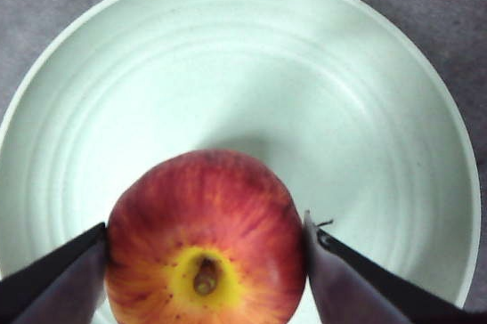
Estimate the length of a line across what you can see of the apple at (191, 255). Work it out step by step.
Physical span ≈ 5.8 cm
Edge pixels: (108, 268), (300, 239)
Span in the image = sqrt((300 - 108)^2 + (268 - 239)^2) = 194 px
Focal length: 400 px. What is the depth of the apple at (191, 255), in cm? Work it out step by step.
Depth = focal length * physical span / span in the image = 400 * 5.8 / 194 = 12.0 cm
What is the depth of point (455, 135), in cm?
16.0
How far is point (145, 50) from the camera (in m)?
0.184
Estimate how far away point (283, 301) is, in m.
0.115
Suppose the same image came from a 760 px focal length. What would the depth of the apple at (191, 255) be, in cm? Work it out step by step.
Depth = focal length * physical span / span in the image = 760 * 5.8 / 194 = 22.7 cm
